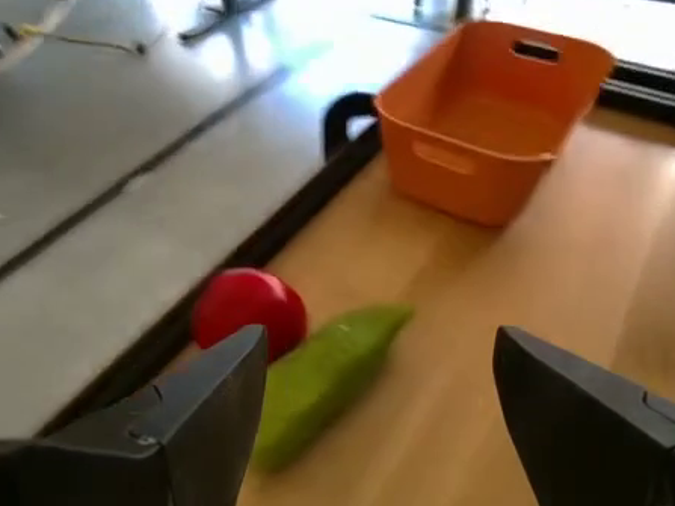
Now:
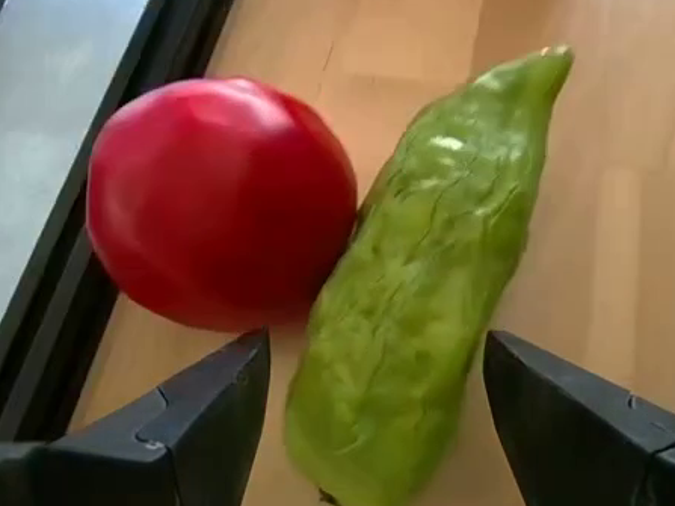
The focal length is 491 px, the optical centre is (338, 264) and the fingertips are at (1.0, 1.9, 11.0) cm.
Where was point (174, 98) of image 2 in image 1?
[246, 276]
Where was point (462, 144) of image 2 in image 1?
[348, 329]
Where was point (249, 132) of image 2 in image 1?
[269, 298]
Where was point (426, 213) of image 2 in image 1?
[320, 349]
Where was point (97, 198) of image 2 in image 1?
[200, 306]
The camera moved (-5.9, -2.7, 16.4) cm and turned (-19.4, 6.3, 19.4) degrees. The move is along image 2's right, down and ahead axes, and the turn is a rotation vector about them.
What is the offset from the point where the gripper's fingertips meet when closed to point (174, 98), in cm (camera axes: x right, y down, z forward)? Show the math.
Match in image 1: (246, 276)
Lens distortion: small
Corrected for the turn = (246, 276) rotated by (19.4, -6.3, -19.4) degrees = (165, 148)
Disparity in y = 148 - 98 = 50 px
Pixels from centre = 148 - 264 = -116 px
Depth = (focal length * move down - pixels from centre * move ahead) / disparity = (491 * (-2.7) - (-116) * 16.4) / 50 = (-1325.7 - (-1902.4)) / 50 = 576.7 / 50 = 11.5 cm
Right of the camera = (x - centre x) * depth / focal length = (174 - 338) * 11.5 / 491 = -3.8 cm
Down from the camera = (y - centre y) * depth / focal length = (98 - 264) * 11.5 / 491 = -3.9 cm
Offset = (right, down, depth) - fingertips = (-3.8, -3.9, 11.5) - (1.0, 1.9, 11.0) = (-4.8, -5.8, 0.5) cm
If I closed now, would that point be between the fingertips? no
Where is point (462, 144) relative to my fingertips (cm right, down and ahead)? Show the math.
Match in image 1: (348, 329)
Lens distortion: small
Corrected for the turn = (348, 329) rotated by (19.4, -6.3, -19.4) degrees = (287, 166)
Disparity in x = 287 - 462 = -175 px
Pixels from centre = 287 - 338 = -51 px
Depth = (focal length * move right - pixels from centre * move ahead) / disparity = (491 * (-5.9) - (-51) * 16.4) / (-175) = (-2896.9 - (-836.4)) / (-175) = -2060.5 / (-175) = 11.8 cm
Right of the camera = (x - centre x) * depth / focal length = (462 - 338) * 11.8 / 491 = 3.0 cm
Down from the camera = (y - centre y) * depth / focal length = (144 - 264) * 11.8 / 491 = -2.9 cm
Offset = (right, down, depth) - fingertips = (3.0, -2.9, 11.8) - (1.0, 1.9, 11.0) = (2.0, -4.8, 0.8) cm
If I closed now, would that point be between the fingertips? no
